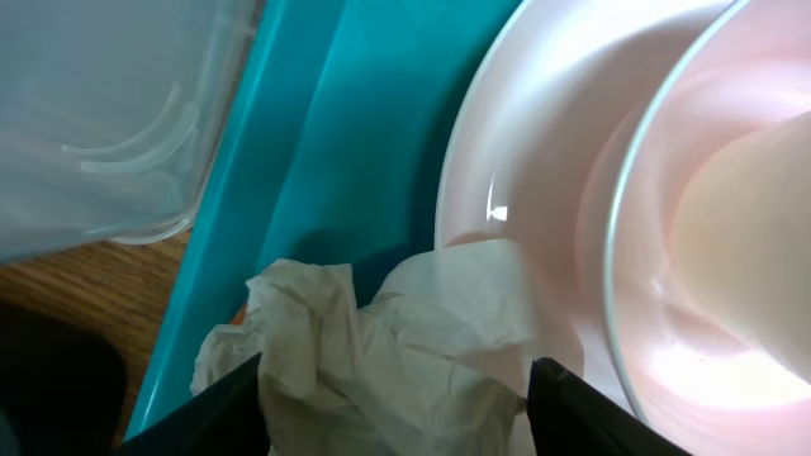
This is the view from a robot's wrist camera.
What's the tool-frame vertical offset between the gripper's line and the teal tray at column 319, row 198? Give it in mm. up 24
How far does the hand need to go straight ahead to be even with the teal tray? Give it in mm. 49
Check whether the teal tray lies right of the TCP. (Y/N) N
